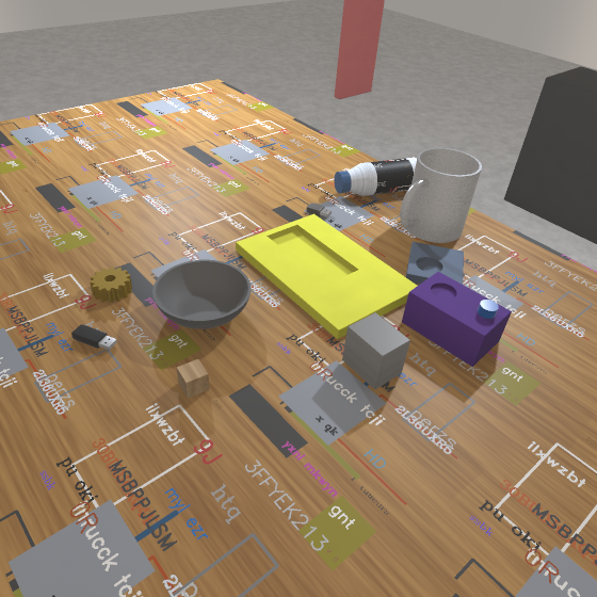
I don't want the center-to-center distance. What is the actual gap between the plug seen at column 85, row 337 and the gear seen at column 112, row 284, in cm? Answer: ~4.3cm
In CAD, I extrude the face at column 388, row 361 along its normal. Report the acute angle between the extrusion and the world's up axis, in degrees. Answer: ~90 deg
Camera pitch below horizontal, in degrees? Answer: ~40 deg
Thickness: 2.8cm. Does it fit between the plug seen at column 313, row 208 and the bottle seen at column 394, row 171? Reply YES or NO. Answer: YES
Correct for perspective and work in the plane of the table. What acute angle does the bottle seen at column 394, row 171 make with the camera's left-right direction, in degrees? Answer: ~20 deg
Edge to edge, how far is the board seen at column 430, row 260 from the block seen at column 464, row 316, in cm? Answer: ~2.7cm
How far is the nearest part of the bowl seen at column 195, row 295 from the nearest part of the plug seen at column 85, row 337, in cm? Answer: ~4.9cm
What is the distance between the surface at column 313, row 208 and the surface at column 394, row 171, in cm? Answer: ~13.3cm
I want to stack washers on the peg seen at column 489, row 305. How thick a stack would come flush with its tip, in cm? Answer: ~1.0cm
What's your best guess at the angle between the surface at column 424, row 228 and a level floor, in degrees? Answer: ~89 deg
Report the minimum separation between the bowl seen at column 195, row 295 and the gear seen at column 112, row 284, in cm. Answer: ~3.8cm
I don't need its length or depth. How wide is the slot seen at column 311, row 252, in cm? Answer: ~4.8cm
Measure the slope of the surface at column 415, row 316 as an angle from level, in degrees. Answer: ~90 deg
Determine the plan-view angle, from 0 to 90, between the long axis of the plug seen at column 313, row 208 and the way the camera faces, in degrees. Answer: ~65 deg
